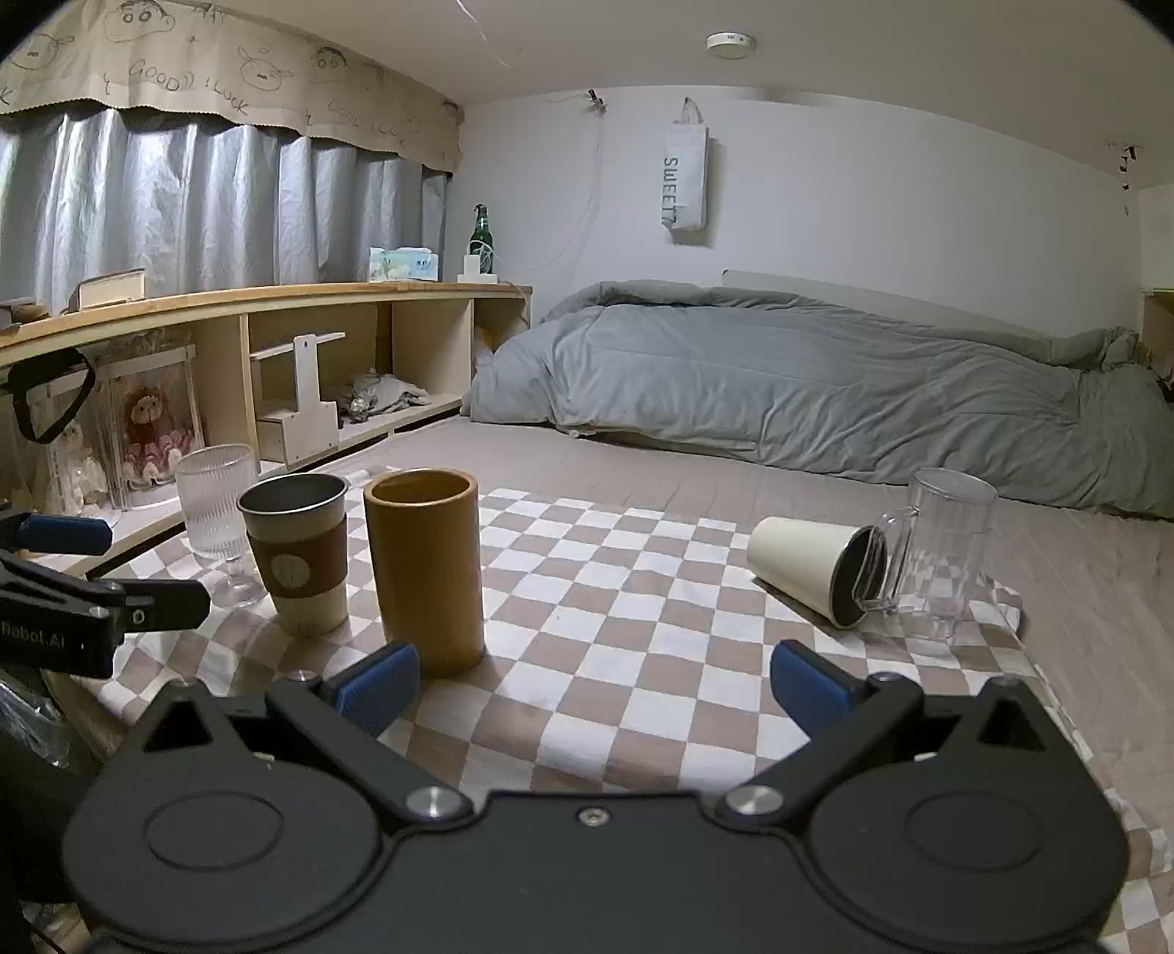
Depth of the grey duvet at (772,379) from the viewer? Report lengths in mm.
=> 1110 millimeters
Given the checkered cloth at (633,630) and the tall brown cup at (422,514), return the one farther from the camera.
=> the checkered cloth
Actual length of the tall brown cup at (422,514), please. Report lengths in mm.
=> 136 millimeters
